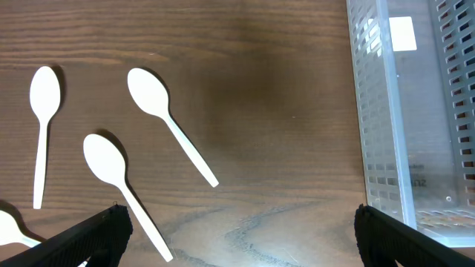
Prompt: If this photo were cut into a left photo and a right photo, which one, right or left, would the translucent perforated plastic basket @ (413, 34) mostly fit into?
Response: right

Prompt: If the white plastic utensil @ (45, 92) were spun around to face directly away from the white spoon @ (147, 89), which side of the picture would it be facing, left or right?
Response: left

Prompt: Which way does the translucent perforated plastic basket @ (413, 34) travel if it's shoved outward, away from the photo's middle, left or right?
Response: right

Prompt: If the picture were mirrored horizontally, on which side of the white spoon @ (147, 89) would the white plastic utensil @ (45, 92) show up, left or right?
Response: right

